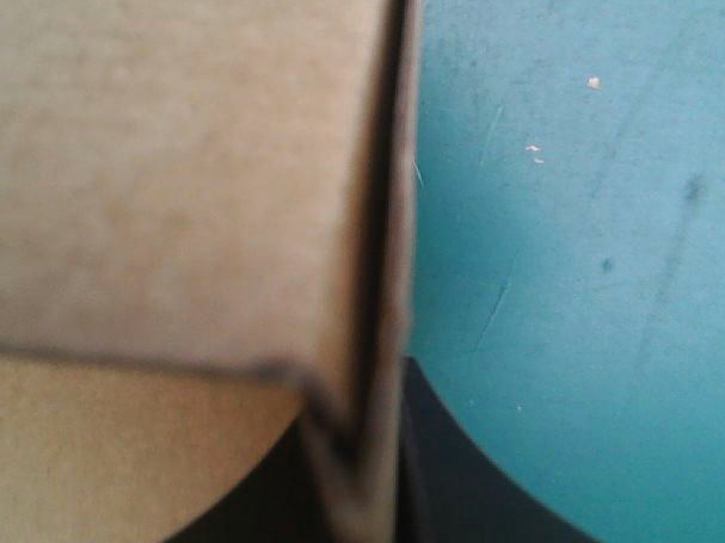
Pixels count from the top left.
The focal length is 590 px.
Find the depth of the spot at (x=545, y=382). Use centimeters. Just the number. 22.5
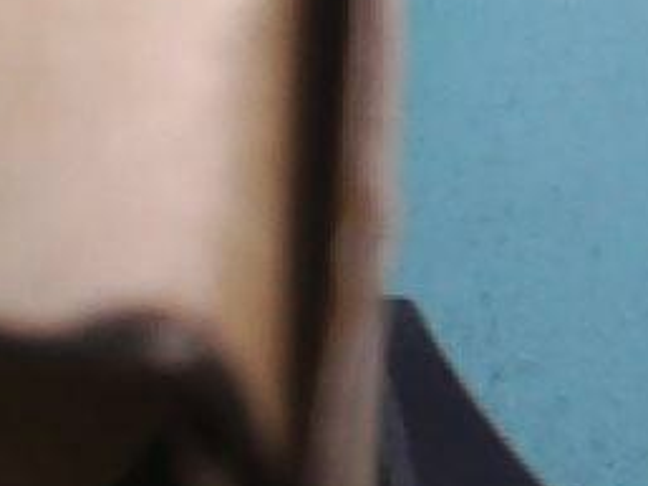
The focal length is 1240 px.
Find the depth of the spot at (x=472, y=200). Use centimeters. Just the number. 27.9
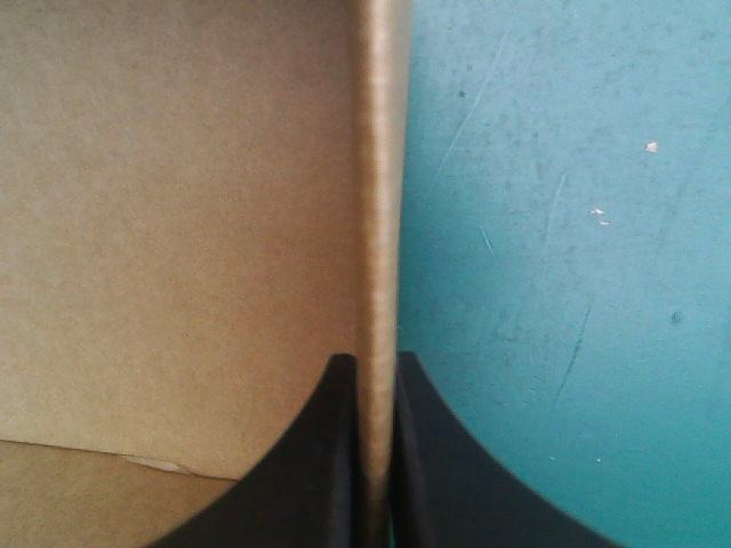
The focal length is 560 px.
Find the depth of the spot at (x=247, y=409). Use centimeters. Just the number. 20.6
